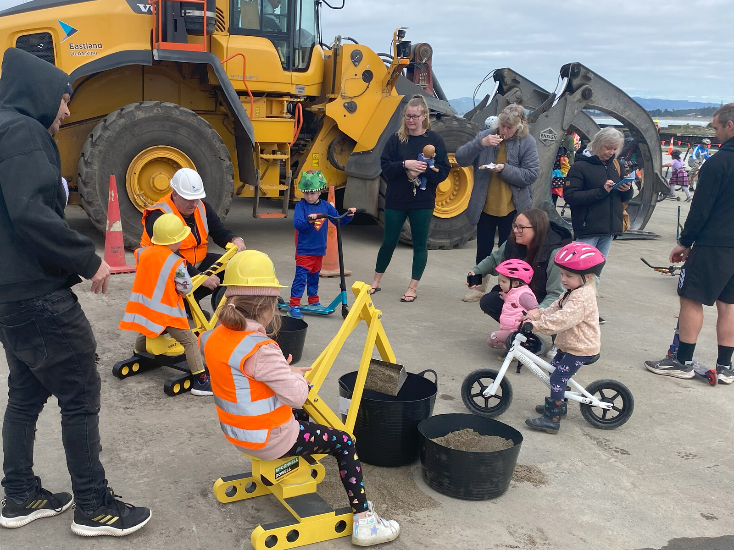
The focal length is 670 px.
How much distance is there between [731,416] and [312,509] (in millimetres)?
3116

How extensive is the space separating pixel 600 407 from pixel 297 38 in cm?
639

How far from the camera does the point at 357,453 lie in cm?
360

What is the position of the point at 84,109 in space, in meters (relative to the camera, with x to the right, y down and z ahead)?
(-3.33, -1.95, 7.92)

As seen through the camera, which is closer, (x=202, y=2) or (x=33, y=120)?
(x=33, y=120)

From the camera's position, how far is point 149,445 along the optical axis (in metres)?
3.63

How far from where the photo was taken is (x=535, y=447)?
3.92 meters

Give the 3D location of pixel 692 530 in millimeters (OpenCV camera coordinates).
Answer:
(1540, 1210, 3160)

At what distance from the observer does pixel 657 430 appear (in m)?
4.24

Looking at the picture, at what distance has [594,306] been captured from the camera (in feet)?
13.4

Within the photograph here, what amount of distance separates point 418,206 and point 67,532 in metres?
4.37

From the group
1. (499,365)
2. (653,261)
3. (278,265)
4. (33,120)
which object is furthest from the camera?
(653,261)

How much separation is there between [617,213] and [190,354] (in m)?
4.00

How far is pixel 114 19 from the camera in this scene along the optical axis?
748 cm

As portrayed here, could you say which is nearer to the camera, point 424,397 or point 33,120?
point 33,120

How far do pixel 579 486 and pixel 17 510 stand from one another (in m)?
2.68

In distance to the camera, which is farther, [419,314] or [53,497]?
[419,314]

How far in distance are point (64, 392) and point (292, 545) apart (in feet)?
3.75

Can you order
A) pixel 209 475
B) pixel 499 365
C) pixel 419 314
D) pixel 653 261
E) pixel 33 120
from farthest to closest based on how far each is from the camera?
pixel 653 261 > pixel 419 314 > pixel 499 365 > pixel 209 475 > pixel 33 120

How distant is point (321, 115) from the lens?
9.17 m

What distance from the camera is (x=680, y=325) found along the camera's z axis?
17.2ft

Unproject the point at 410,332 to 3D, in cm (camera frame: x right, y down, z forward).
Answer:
(37, 50, 578)

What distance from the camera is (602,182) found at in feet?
19.6
